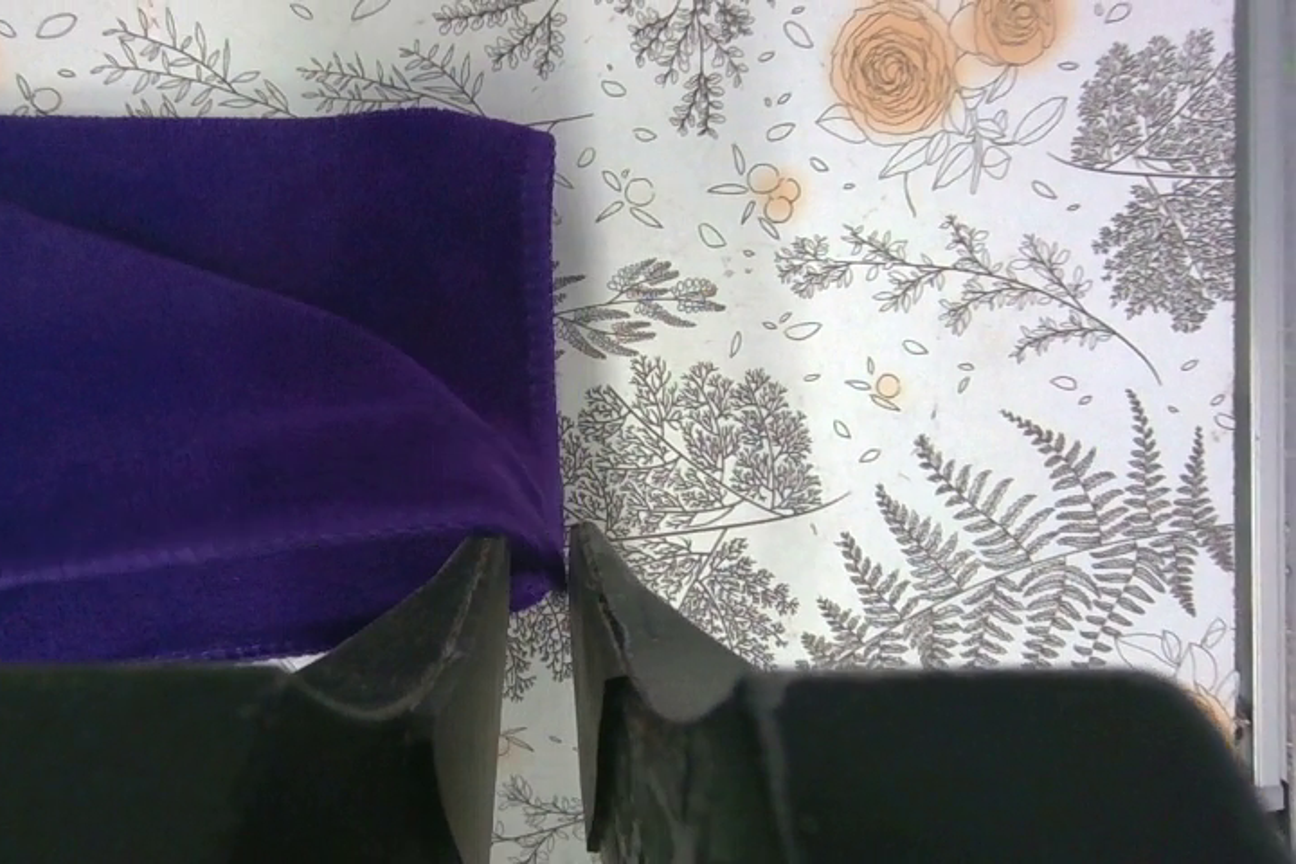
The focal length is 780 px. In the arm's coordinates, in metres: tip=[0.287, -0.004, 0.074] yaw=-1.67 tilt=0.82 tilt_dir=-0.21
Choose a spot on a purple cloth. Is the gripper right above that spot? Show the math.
Purple cloth: pixel (166, 359)
Going straight down, the gripper lands at: (515, 494)
Gap right in the picture: about -0.087 m
Gap up in the picture: about 0.035 m
Picture right, in the arm's axes = (cos(yaw), sin(yaw)) = (cos(-1.67), sin(-1.67)) = (-0.099, -0.995)
Picture up, in the arm's axes = (-sin(yaw), cos(yaw)) = (0.995, -0.099)
Move = gap right * picture right + gap up * picture up = -0.087 * (-0.099, -0.995) + 0.035 * (0.995, -0.099) = (0.043, 0.083) m
Target = tip + move = (0.287, -0.004) + (0.043, 0.083) = (0.330, 0.079) m
Length of the move = sqrt(0.043^2 + 0.083^2) = 0.093 m
Lined up (within 0.02 m)? 0.093 >= 0.02, so no
